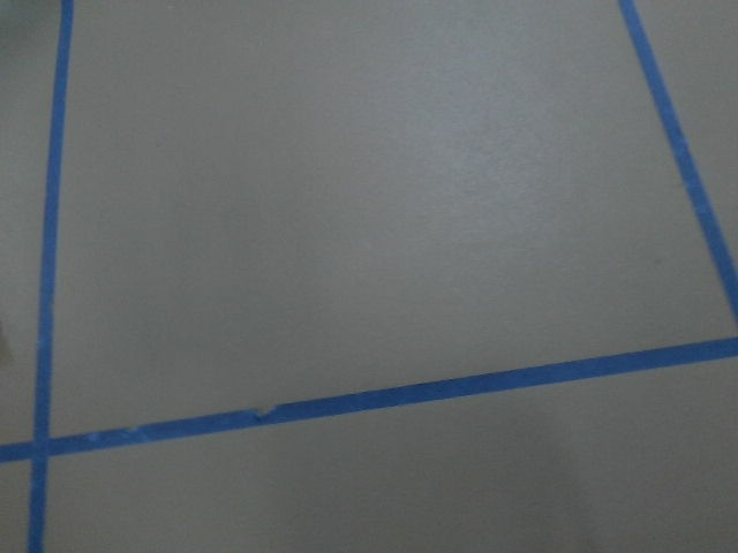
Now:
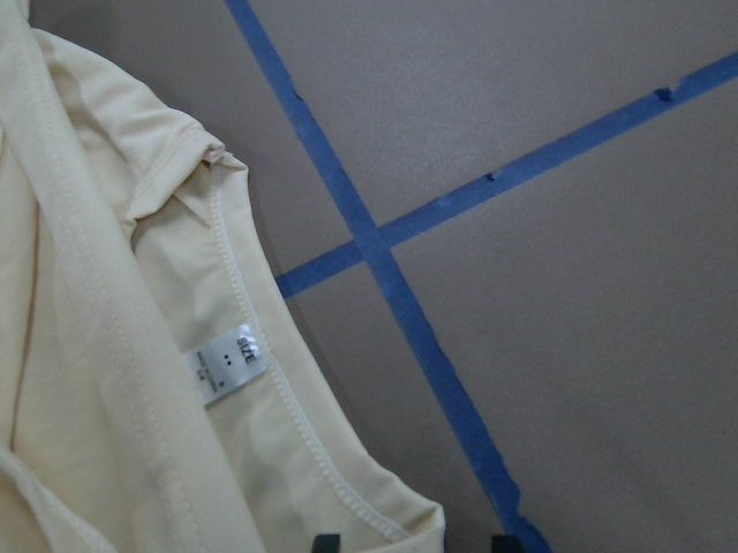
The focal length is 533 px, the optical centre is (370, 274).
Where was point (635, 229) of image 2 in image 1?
[183, 507]
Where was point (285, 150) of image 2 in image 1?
[26, 352]
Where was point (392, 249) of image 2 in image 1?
[49, 458]
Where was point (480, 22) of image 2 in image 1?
[186, 300]
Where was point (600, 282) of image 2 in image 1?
[141, 535]
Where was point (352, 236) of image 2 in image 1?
[32, 438]
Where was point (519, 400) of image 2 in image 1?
out of view
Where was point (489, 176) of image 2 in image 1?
[126, 429]
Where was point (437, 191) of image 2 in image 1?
[92, 427]
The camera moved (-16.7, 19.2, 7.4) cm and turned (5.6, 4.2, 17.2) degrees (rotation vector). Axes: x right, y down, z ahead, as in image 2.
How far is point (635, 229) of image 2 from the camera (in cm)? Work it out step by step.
Match in image 1: (183, 507)
Lens distortion: small
Corrected for the turn = (183, 507) rotated by (-5.6, -4.2, -17.2) degrees = (219, 634)
Parallax in x = 219 - 635 = -416 px
Pixels from centre = 219 - 370 = -151 px
Depth = (focal length * move right - pixels from centre * move ahead) / parallax = (533 * (-16.7) - (-151) * 7.4) / (-416) = (-8901.1 - (-1117.4)) / (-416) = -7783.7 / (-416) = 18.7 cm
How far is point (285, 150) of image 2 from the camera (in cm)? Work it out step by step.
Match in image 1: (26, 352)
Lens distortion: small
Corrected for the turn = (26, 352) rotated by (-5.6, -4.2, -17.2) degrees = (7, 524)
Parallax in y = 524 - 150 = 374 px
Pixels from centre = 524 - 274 = 250 px
Depth = (focal length * move down - pixels from centre * move ahead) / parallax = (533 * 19.2 - 250 * 7.4) / 374 = (10233.6 - 1850) / 374 = 8383.6 / 374 = 22.4 cm
